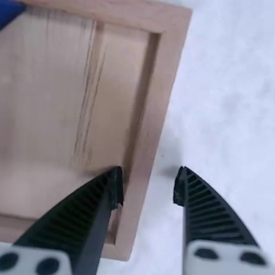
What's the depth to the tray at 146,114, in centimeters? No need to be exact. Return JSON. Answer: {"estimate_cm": 11}
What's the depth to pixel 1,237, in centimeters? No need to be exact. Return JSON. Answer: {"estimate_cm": 13}
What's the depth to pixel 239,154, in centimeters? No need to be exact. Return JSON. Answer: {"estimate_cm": 12}
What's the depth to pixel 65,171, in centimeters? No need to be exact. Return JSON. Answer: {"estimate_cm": 13}
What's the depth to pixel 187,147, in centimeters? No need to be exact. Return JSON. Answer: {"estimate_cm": 12}
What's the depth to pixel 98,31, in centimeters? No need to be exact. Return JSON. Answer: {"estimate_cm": 10}
